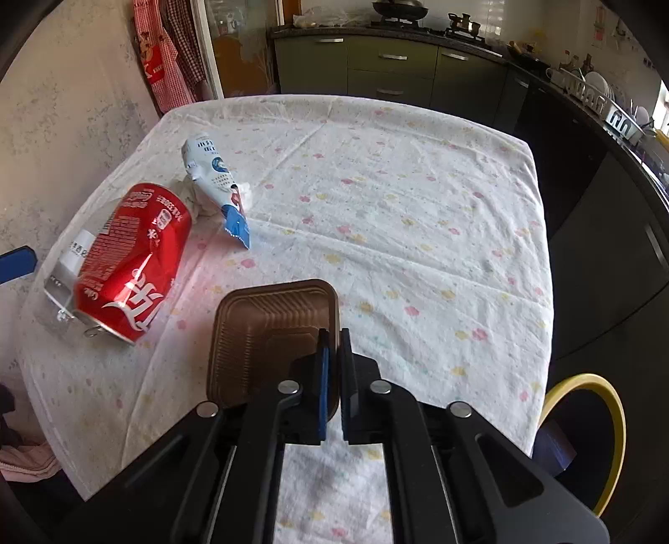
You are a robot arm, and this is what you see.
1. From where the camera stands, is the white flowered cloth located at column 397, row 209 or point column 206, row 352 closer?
Closer: point column 206, row 352
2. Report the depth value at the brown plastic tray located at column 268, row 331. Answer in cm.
Approximately 13.5 centimeters.
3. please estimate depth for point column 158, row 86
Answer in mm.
Point column 158, row 86 sits about 641 millimeters away.
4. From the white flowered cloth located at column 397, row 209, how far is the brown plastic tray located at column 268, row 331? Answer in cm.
The distance is about 13.8 centimeters.
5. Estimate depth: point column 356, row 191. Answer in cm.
Roughly 21.4 centimeters.
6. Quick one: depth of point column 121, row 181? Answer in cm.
That's 26.7 centimeters.
